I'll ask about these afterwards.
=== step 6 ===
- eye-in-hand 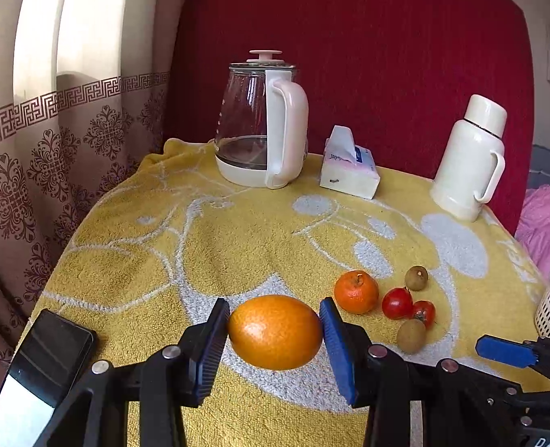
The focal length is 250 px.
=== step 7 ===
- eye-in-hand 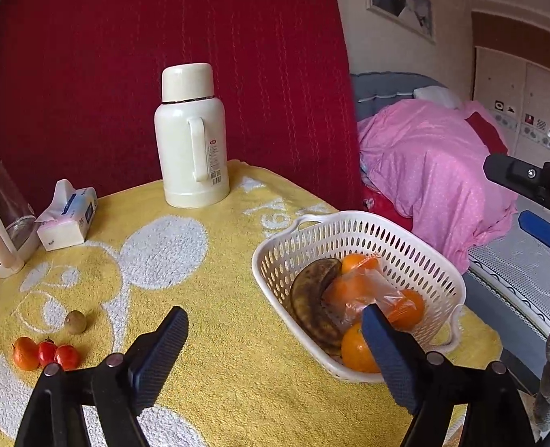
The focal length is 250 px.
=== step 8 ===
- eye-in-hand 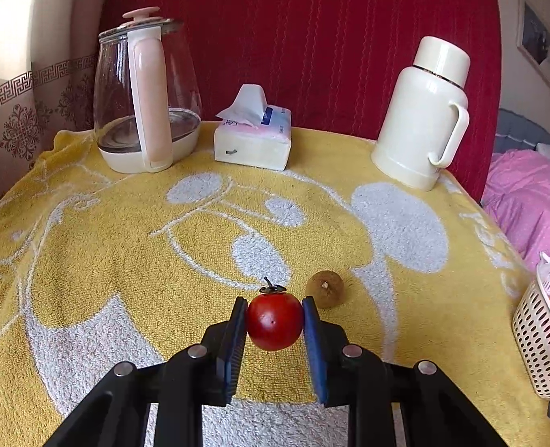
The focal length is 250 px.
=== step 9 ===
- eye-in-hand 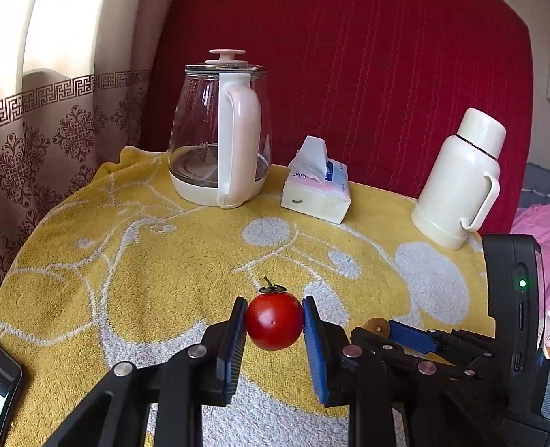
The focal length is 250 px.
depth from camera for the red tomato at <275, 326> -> 103 millimetres.
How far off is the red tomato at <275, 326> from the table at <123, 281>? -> 164 millimetres.
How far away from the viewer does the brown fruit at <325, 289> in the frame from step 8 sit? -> 159 millimetres.
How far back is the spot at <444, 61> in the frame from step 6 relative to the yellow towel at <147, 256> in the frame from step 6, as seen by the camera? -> 455 millimetres.
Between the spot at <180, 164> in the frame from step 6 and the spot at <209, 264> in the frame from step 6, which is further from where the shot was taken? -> The spot at <180, 164> in the frame from step 6.
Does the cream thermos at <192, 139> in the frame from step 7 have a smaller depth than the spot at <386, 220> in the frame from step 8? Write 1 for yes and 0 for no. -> 0
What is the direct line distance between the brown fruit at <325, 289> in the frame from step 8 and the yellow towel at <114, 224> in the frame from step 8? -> 189 millimetres.
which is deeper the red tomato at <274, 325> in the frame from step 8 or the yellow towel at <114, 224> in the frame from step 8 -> The yellow towel.
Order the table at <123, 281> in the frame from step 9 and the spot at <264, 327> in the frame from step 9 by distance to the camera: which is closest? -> The spot at <264, 327> in the frame from step 9.
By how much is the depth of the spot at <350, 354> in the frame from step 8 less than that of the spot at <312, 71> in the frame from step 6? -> 700 millimetres.
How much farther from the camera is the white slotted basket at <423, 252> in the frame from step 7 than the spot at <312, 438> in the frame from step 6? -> 107 millimetres.
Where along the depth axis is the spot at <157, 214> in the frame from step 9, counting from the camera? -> 283 millimetres.
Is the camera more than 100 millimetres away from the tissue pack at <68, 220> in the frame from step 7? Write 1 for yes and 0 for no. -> 1
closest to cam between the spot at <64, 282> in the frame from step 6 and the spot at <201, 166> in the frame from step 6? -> The spot at <64, 282> in the frame from step 6.
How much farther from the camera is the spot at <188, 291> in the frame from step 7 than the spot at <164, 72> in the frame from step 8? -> 83 millimetres.
